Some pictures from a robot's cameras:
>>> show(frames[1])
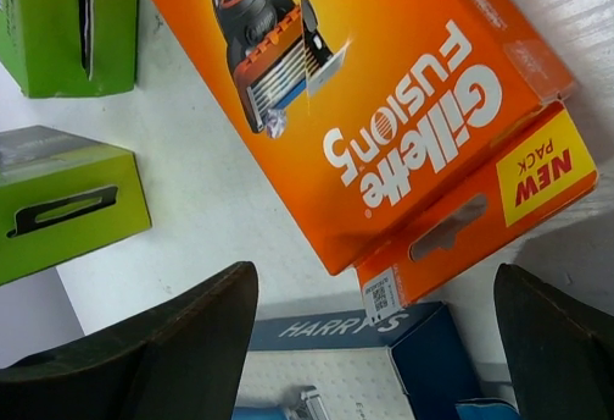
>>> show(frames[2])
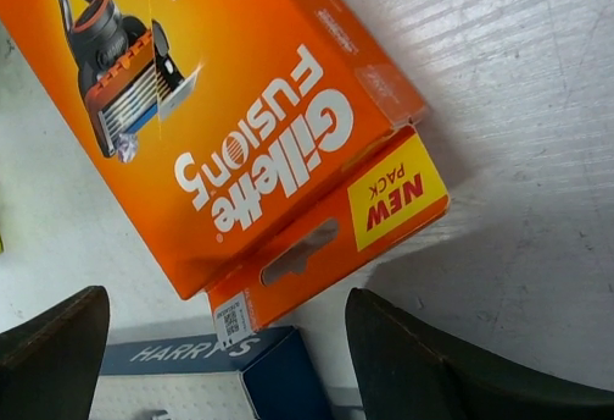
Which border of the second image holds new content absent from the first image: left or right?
right
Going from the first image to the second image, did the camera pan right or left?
right
